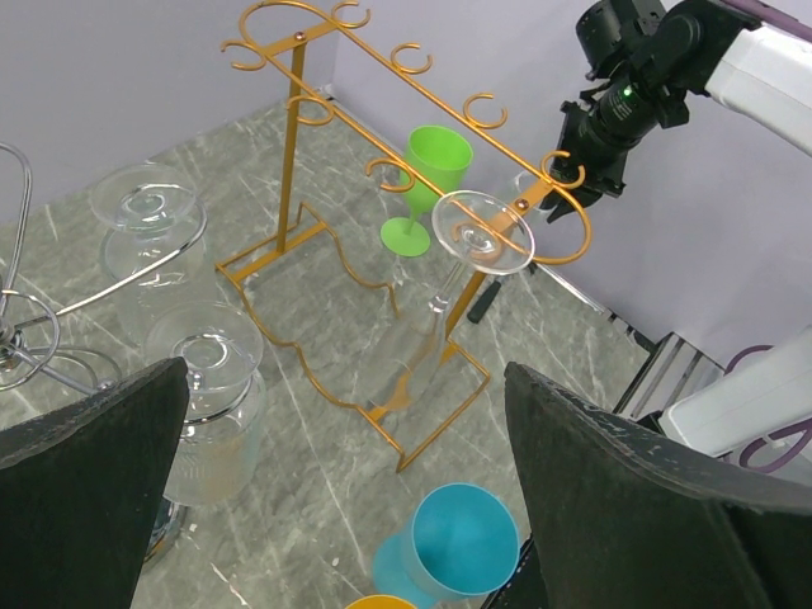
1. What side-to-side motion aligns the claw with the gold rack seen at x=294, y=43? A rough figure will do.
Should be 6 cm left.
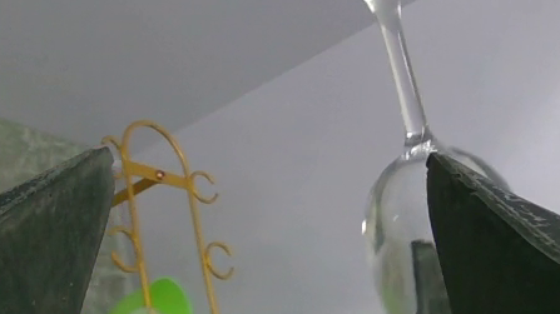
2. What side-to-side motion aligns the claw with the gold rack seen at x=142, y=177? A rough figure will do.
Should be 12 cm left.
